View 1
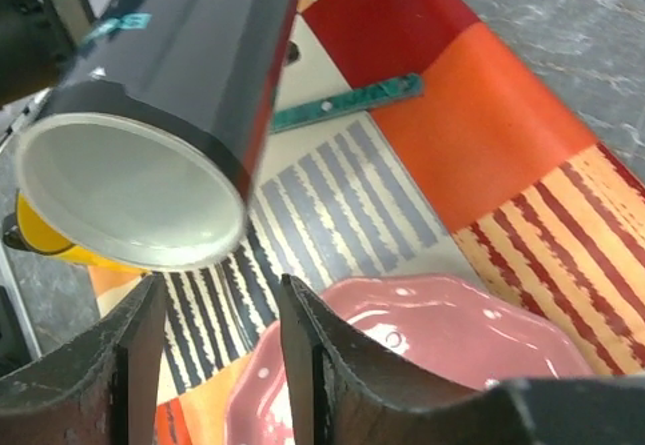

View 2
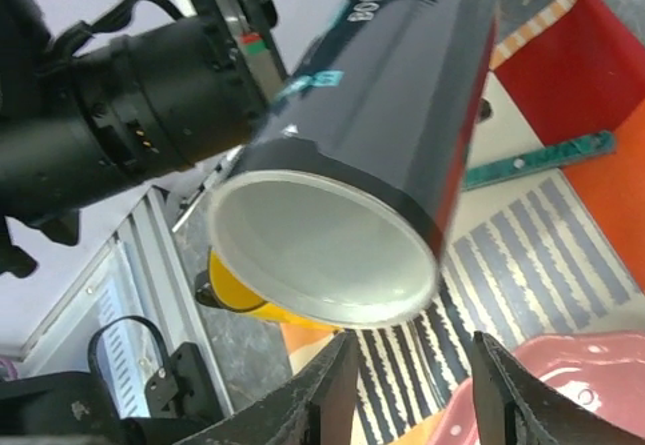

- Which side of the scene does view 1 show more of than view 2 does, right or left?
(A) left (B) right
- (B)
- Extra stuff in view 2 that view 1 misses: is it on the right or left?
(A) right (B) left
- (B)
